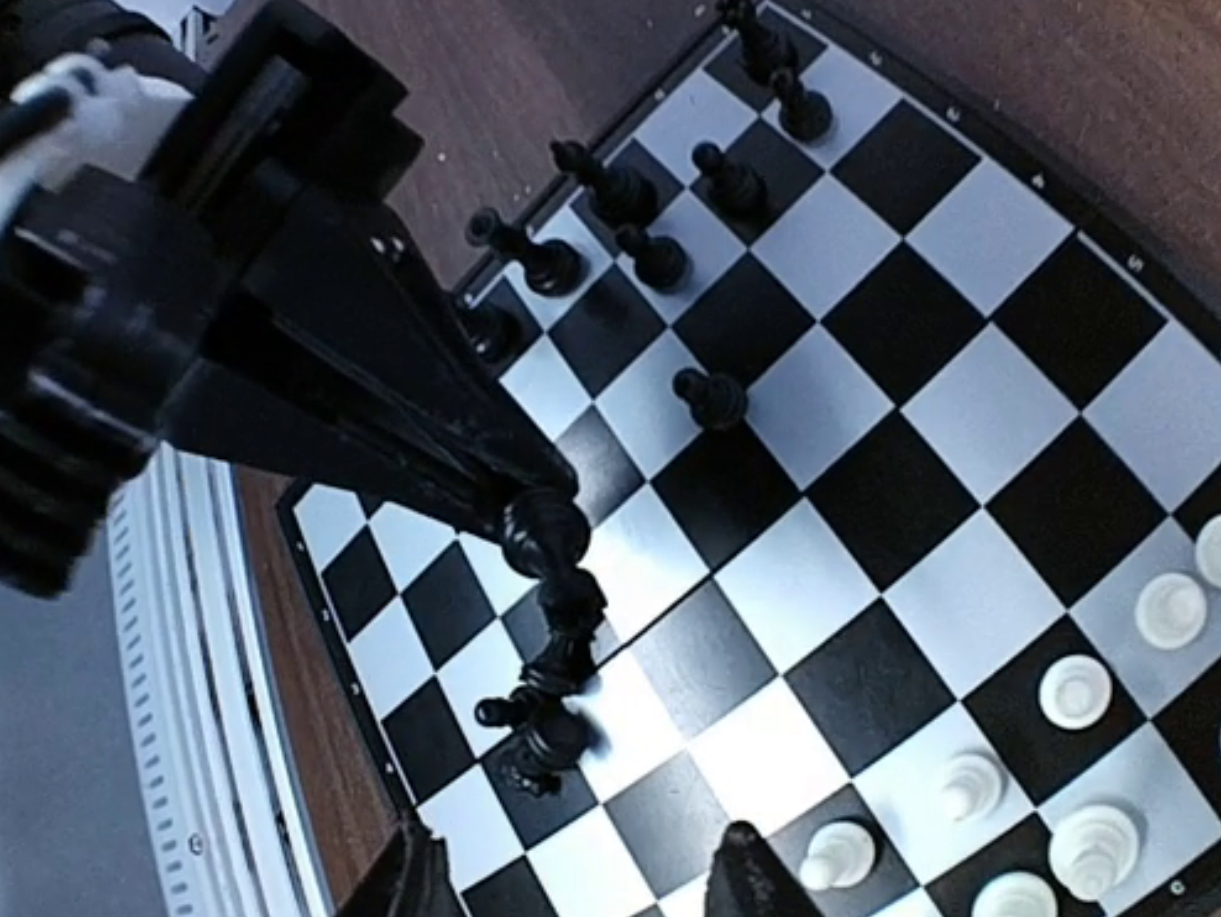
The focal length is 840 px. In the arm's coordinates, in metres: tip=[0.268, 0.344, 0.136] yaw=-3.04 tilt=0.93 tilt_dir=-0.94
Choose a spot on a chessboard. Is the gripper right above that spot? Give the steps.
Chessboard: pixel (1002, 423)
Going straight down, the gripper lands at: (841, 773)
Error right in the image ≈ 0.048 m
Error up in the image ≈ 0.077 m
Image right, in the arm's axes = (cos(yaw), sin(yaw)) = (cos(-3.04), sin(-3.04)) = (-0.995, -0.101)
Image up, in the arm's axes = (-sin(yaw), cos(yaw)) = (0.101, -0.995)
Move = error right × image right + error up × image up = 0.048 × (-0.995, -0.101) + 0.077 × (0.101, -0.995) = (-0.040, -0.081) m
Target = tip + move = (0.268, 0.344) + (-0.040, -0.081) = (0.228, 0.263) m
Distance to move = √((-0.040)² + (-0.081)²) = 0.090 m
Lined up (within 0.02 m)? 0.090 ≥ 0.02, so no
